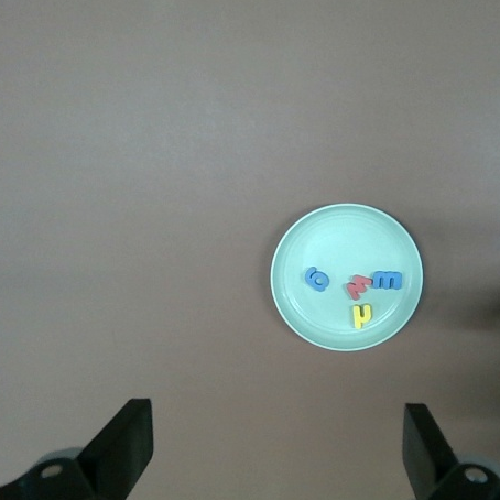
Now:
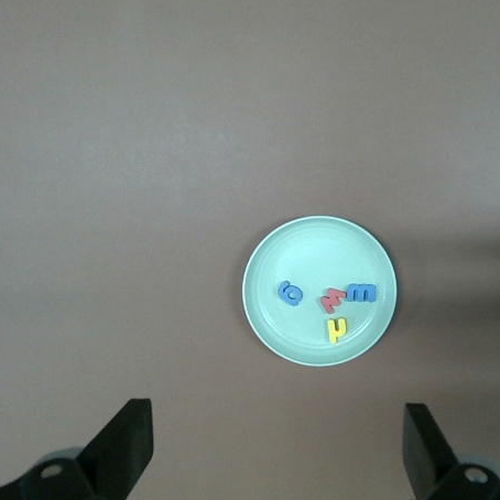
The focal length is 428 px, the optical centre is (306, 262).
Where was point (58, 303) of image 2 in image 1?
[93, 284]
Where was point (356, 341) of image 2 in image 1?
[381, 328]
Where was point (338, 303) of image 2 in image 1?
[364, 290]
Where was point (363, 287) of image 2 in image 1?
[389, 275]
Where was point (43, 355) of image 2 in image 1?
[78, 333]
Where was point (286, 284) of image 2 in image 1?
[313, 270]
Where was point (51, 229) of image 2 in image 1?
[85, 213]
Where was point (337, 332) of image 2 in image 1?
[362, 318]
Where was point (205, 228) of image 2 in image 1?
[234, 214]
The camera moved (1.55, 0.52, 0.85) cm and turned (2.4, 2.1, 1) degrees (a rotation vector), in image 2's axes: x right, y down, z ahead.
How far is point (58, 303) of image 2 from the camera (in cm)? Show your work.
In image 1: (93, 284)
Lens distortion: small
Without the rotation = (93, 284) rotated by (-2.4, -2.1, -1) degrees = (73, 307)
Shift in x = 73 - 58 = 15 px
Pixels from centre = 73 - 306 = -233 px
Depth = (focal length × move right - pixels from centre × move ahead) / shift = (428 × 1.55 - (-233) × 0.85) / 15 = (663.4 - (-198.05)) / 15 = 861.45 / 15 = 57.4 cm
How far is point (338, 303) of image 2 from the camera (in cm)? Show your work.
In image 1: (364, 290)
Lens distortion: small
Without the rotation = (364, 290) rotated by (-2.4, -2.1, -1) degrees = (349, 307)
Shift in x = 349 - 338 = 11 px
Pixels from centre = 349 - 306 = 43 px
Depth = (focal length × move right - pixels from centre × move ahead) / shift = (428 × 1.55 - 43 × 0.85) / 11 = (663.4 - 36.55) / 11 = 626.85 / 11 = 57.0 cm
